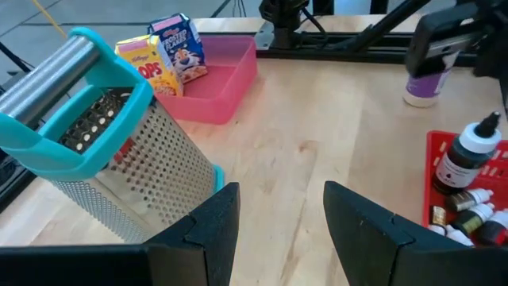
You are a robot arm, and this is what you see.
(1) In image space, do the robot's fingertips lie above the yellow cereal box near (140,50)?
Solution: No.
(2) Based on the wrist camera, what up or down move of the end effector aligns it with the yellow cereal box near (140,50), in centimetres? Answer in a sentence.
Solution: Shift 6.0 centimeters up to line up.
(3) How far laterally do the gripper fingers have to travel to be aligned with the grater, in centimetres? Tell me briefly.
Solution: For the grater: 12.7 centimeters to the left.
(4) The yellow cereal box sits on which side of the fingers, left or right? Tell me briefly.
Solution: Should be left.
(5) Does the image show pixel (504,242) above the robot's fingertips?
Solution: No.
